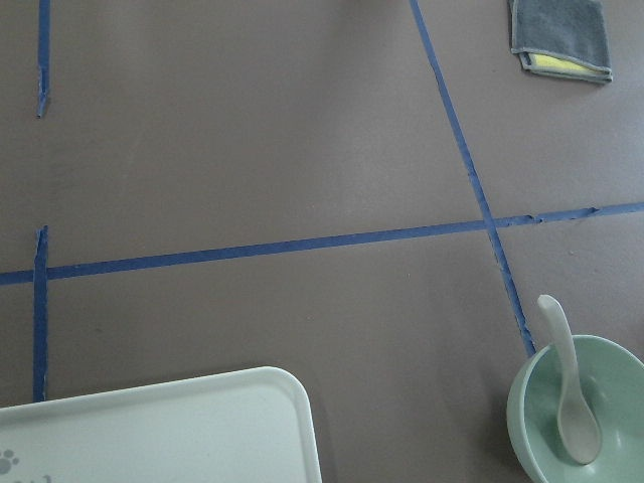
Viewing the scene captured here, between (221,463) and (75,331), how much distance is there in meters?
0.148

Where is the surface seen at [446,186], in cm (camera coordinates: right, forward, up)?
(12.4, 46.8, 5.8)

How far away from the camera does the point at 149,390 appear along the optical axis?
0.346 meters

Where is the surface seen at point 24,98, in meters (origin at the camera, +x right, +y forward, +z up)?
(-0.264, 0.413, 0.130)

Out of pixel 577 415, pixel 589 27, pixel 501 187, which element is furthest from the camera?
pixel 589 27

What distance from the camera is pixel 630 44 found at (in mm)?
604

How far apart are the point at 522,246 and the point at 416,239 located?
0.112 metres

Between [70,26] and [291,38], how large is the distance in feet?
0.704

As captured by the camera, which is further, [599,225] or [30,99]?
[599,225]

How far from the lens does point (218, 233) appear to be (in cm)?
40.4

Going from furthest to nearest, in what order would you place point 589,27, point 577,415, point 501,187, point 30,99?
point 589,27 → point 501,187 → point 30,99 → point 577,415

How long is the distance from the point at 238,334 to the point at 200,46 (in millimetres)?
292

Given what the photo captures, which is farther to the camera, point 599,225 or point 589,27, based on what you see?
point 589,27

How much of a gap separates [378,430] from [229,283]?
6.66 inches

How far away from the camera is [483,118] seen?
0.510 m

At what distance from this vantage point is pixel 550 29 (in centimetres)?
56.6

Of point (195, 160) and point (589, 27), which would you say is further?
point (589, 27)

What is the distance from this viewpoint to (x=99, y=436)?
0.331 meters

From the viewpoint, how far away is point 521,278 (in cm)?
44.8

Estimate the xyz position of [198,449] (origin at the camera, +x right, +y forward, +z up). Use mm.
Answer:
(-90, 341, -149)

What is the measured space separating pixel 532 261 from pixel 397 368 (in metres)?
0.179

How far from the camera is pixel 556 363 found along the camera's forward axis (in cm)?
37.5

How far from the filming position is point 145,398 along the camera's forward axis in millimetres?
346
